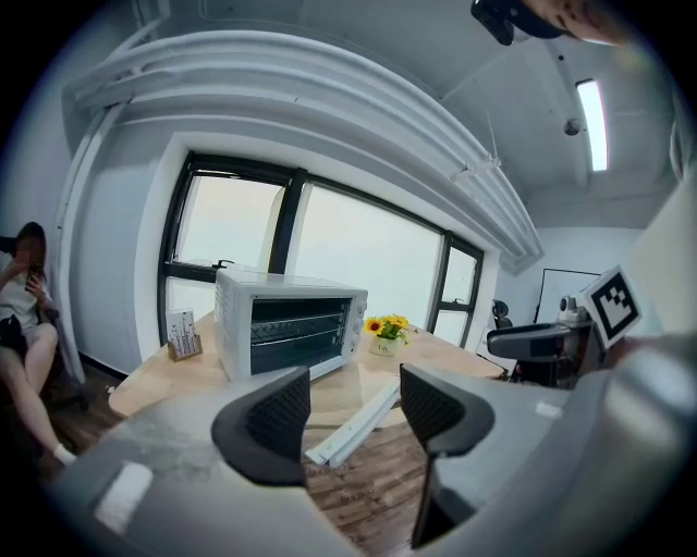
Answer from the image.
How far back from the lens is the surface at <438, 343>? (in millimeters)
893 mm.

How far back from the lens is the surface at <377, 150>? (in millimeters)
1011 mm.

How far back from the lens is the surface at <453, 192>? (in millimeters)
1316 mm.

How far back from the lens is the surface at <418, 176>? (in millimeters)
1167 mm.

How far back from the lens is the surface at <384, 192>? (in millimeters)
1243 mm.

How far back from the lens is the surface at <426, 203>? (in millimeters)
1270 mm.

